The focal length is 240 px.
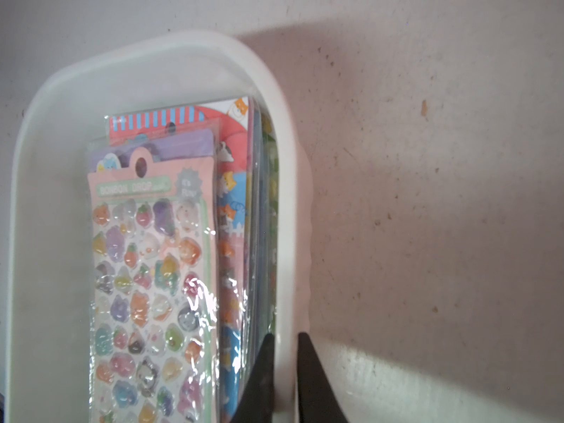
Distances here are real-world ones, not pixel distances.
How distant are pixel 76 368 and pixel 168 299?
9.5 centimetres

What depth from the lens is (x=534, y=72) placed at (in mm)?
98

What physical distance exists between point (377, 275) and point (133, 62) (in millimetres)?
155

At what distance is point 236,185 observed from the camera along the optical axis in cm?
12.0

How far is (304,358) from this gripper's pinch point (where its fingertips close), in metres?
0.019

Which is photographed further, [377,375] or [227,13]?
[227,13]

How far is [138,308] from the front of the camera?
138 millimetres

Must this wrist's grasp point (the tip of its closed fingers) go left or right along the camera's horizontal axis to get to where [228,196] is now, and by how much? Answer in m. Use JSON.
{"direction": "left", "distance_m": 0.030}

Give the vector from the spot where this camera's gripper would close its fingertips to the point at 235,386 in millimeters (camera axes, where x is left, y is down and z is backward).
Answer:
(26, 30, -22)

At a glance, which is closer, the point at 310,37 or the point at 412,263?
the point at 412,263

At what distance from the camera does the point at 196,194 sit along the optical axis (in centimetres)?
12.3

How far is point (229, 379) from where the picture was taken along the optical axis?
0.118 meters

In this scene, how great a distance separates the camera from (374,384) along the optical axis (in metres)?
0.121

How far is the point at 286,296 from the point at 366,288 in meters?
0.060

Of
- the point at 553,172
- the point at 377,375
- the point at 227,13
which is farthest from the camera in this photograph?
the point at 227,13

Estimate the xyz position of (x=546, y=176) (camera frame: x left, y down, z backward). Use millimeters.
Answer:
(-111, -14, -97)

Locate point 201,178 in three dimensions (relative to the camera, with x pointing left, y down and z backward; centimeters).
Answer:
(4.1, -1.6, -12.2)

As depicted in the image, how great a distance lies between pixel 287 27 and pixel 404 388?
0.195 meters

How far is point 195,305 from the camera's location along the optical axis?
0.402ft

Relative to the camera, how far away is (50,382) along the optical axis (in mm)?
149

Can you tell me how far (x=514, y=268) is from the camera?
10.0cm

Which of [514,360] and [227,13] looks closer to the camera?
[514,360]

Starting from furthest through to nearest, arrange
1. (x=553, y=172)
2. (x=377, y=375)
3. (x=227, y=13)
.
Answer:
(x=227, y=13) → (x=377, y=375) → (x=553, y=172)

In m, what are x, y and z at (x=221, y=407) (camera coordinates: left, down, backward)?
(0.030, 0.090, -0.118)

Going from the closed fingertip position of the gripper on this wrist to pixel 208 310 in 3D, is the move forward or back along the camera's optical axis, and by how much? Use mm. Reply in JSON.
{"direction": "forward", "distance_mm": 24}

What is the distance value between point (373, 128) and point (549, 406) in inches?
5.28

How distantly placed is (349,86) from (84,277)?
0.207 metres
